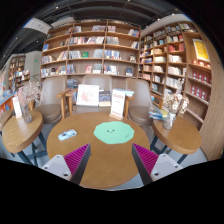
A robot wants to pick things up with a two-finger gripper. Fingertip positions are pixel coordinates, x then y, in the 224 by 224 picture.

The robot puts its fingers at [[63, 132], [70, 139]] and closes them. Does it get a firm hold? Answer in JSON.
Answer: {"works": true}

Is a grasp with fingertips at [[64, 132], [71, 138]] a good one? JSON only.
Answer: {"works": true}

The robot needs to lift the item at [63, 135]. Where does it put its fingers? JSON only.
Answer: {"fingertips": [[64, 131], [70, 139]]}

